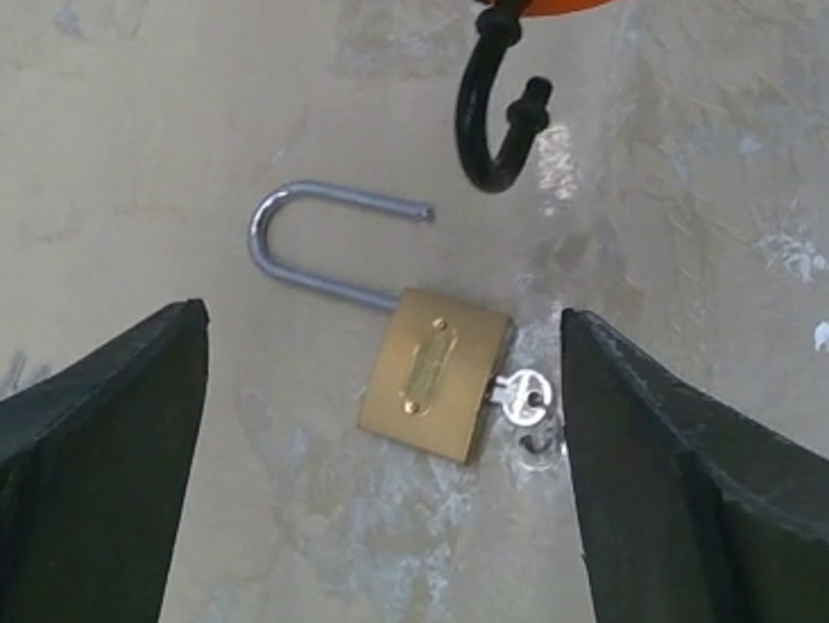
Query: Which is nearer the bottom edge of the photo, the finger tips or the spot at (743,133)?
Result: The finger tips are nearer the bottom of the photo than the spot at (743,133).
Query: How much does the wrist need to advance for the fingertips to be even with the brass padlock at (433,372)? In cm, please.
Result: The brass padlock at (433,372): 8.9 centimeters.
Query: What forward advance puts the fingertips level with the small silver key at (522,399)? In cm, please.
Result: That'd be 7.9 centimeters.
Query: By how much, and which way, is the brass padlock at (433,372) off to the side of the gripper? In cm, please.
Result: Best guess: 1.0 centimeters right.
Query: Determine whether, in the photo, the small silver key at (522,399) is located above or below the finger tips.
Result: In the photo, the small silver key at (522,399) is below the finger tips.
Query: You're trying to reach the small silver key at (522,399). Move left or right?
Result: Right, that's it.
